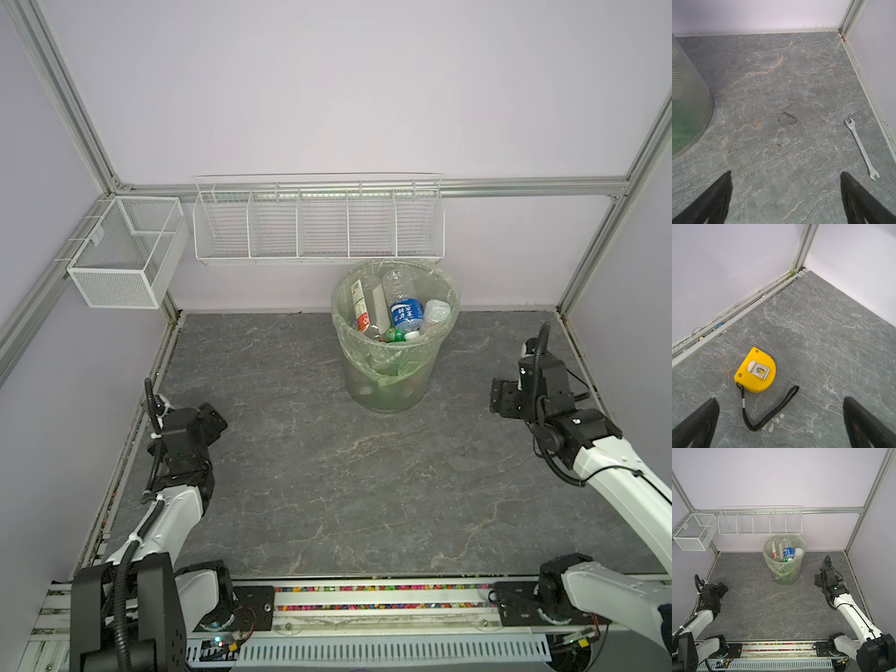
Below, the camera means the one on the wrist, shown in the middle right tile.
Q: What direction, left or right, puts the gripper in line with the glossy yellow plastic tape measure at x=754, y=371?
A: Left
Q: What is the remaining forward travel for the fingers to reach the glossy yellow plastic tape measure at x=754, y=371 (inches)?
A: 3.3 inches
